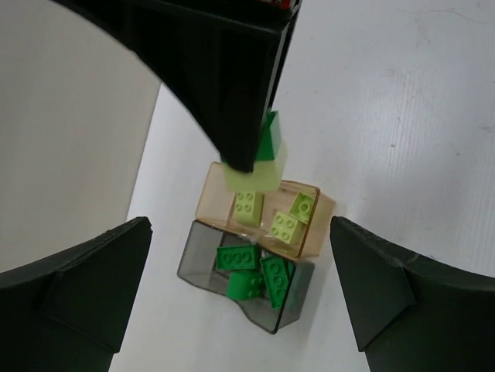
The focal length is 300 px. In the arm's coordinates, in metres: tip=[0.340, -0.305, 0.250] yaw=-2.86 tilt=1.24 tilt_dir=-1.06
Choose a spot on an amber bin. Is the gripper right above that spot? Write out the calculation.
Amber bin: at (218, 203)
Going straight down, the gripper lands at: (362, 251)
Gap right in the image ≈ -0.205 m
Gap up in the image ≈ 0.083 m
Image right, in the arm's axes = (cos(yaw), sin(yaw)) = (cos(-2.86), sin(-2.86)) = (-0.961, -0.278)
Image up, in the arm's axes = (-sin(yaw), cos(yaw)) = (0.278, -0.961)
Move = gap right · image right + gap up · image up = -0.205 · (-0.961, -0.278) + 0.083 · (0.278, -0.961) = (0.220, -0.023) m
Goal = tip + move = (0.340, -0.305) + (0.220, -0.023) = (0.560, -0.328) m
Distance to move = √(0.220² + (-0.023)²) = 0.221 m
Lined up (within 0.02 m)? 0.221 ≥ 0.02, so no
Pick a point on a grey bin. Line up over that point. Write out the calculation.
Grey bin: at (197, 260)
Going straight down, the gripper lands at: (362, 251)
Gap right in the image ≈ -0.216 m
Gap up in the image ≈ -0.002 m
Image right, in the arm's axes = (cos(yaw), sin(yaw)) = (cos(-2.86), sin(-2.86)) = (-0.961, -0.278)
Image up, in the arm's axes = (-sin(yaw), cos(yaw)) = (0.278, -0.961)
Move = gap right · image right + gap up · image up = -0.216 · (-0.961, -0.278) + (-0.002) · (0.278, -0.961) = (0.207, 0.062) m
Goal = tip + move = (0.340, -0.305) + (0.207, 0.062) = (0.547, -0.243) m
Distance to move = √(0.207² + 0.062²) = 0.216 m
Lined up before moving (within 0.02 m)? 0.216 ≥ 0.02, so no
